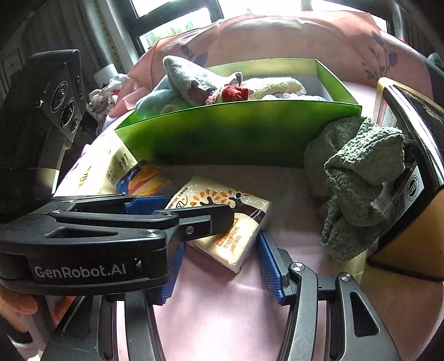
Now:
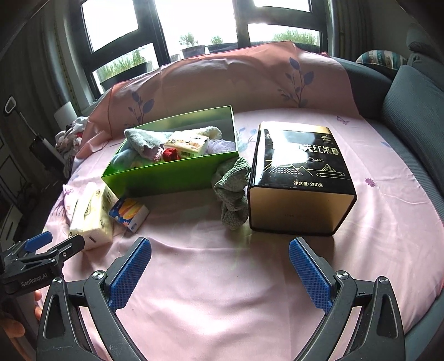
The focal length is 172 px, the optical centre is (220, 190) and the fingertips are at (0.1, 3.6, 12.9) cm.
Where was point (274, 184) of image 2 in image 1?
out of view
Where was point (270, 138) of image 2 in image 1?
[414, 98]
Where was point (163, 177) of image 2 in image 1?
[215, 133]
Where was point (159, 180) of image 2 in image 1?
[208, 136]
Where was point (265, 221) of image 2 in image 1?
[406, 257]
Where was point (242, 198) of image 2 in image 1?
[374, 203]
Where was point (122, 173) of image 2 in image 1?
[146, 121]
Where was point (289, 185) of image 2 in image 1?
out of view
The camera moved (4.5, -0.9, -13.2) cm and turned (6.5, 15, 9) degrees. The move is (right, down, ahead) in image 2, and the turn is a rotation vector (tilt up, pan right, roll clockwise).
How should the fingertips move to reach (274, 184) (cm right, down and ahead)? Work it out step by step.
Same point in image 1: out of view, so can't triangulate
Estimated depth: about 16.5 cm
Right of the camera = (x - centre x) * depth / focal length = (274 - 220) * 16.5 / 172 = 5.2 cm
Down from the camera = (y - centre y) * depth / focal length = (184 - 190) * 16.5 / 172 = -0.6 cm
From the fingertips = (right, down, depth) - fingertips = (5.2, -0.6, 16.5) - (0.1, 3.6, 12.9) = (5.1, -4.2, 3.6) cm
Would closing now pinch that exact spot? no
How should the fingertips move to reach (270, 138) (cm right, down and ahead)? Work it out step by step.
Same point in image 1: (414, 98)
Lens distortion: too large to triangulate
Estimated depth: about 22.1 cm
Right of the camera: about 6.8 cm
Down from the camera: about -7.1 cm
From the fingertips = (right, down, depth) - fingertips = (6.8, -7.1, 22.1) - (0.1, 3.6, 12.9) = (6.7, -10.7, 9.2) cm
Would closing now pinch that exact spot? no
